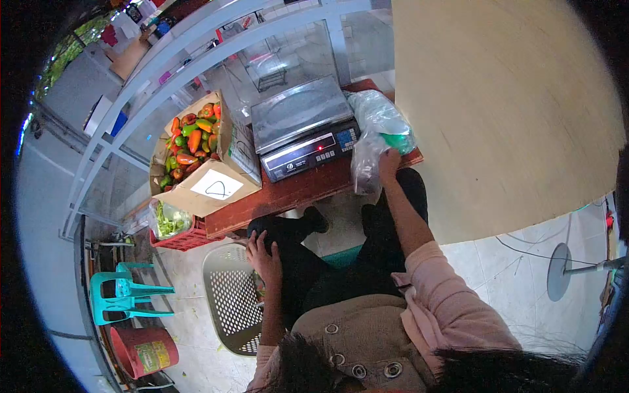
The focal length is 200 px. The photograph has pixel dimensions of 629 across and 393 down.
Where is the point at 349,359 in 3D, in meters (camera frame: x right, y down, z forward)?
(0.033, 0.208, 0.186)

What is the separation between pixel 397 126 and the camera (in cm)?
63.4

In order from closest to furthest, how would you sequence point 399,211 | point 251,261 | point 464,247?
point 399,211 < point 251,261 < point 464,247

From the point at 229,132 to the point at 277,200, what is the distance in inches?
11.08

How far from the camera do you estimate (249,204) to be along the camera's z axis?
70.1 centimetres

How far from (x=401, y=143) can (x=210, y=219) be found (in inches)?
30.93

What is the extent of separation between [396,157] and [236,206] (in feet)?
1.905

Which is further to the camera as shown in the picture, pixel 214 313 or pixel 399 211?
pixel 214 313

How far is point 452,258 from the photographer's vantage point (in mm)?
858

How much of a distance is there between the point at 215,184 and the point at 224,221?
19.8 cm

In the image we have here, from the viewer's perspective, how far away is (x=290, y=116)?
25.56 inches

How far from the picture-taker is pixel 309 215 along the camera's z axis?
1.004 metres

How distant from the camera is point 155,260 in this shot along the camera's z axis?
4.038 ft

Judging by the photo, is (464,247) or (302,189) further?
(464,247)

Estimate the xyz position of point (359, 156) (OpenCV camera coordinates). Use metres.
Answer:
(0.104, -0.106, 0.571)

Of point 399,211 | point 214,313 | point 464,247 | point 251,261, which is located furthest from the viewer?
point 464,247

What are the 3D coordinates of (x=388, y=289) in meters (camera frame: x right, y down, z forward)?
(0.145, 0.214, 0.391)

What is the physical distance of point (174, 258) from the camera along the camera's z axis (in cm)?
118.3

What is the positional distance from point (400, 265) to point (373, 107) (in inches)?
21.05

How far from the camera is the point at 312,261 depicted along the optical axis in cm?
60.7

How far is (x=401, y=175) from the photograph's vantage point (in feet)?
1.834

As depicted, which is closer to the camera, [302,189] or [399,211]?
[399,211]

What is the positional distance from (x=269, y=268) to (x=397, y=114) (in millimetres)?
640
